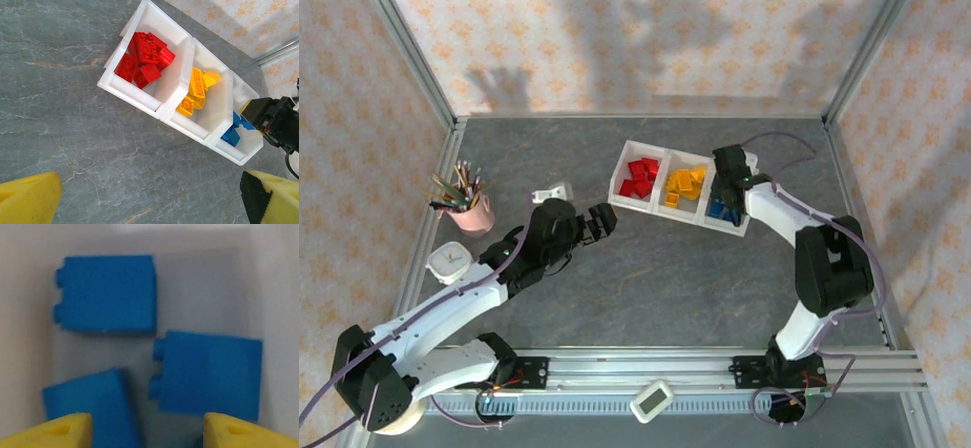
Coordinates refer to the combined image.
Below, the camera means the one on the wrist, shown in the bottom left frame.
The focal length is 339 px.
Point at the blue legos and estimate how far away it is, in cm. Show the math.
Pixel: (105, 292)
Edges: (61, 295), (156, 295)
Size in pixels = 156 - 61 = 95 px
True size: about 4.0 cm
Distance from the camera = focal length * true size / size in pixels = 339 * 4.0 / 95 = 14.3 cm
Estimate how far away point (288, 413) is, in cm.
12.5
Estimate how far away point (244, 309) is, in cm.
16.7
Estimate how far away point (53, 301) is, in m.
0.17
